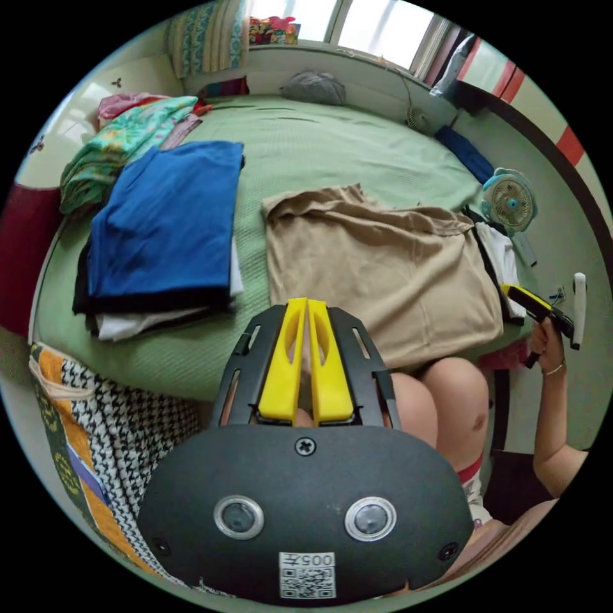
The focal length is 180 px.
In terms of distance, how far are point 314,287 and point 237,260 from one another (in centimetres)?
12.2

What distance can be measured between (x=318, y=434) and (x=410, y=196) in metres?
0.563

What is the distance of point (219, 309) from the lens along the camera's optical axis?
223 millimetres

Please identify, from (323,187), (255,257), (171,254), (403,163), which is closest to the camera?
(171,254)

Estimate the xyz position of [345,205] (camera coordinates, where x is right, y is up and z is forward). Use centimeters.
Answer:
(6.8, 20.3, 30.9)

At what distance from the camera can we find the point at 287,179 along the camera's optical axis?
1.033ft

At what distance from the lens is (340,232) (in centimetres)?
29.2

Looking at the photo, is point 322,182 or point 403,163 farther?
point 403,163

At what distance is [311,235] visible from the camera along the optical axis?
0.282 m

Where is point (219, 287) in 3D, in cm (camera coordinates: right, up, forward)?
(-11.3, 2.9, 20.6)

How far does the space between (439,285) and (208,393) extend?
466 mm

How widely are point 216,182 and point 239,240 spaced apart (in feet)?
0.345

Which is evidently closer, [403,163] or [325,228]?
[325,228]

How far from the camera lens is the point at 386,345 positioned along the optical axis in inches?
10.51

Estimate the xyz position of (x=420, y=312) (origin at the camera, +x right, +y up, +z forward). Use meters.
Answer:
(0.197, -0.003, 0.284)

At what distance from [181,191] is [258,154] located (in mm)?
274

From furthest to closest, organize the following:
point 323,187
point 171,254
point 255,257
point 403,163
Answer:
point 403,163, point 323,187, point 255,257, point 171,254

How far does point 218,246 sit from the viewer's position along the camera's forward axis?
0.207 meters

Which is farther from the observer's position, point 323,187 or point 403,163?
point 403,163

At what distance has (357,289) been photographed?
0.915 feet

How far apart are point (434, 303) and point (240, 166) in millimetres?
442

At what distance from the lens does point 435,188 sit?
44.1cm

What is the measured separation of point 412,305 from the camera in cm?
28.6
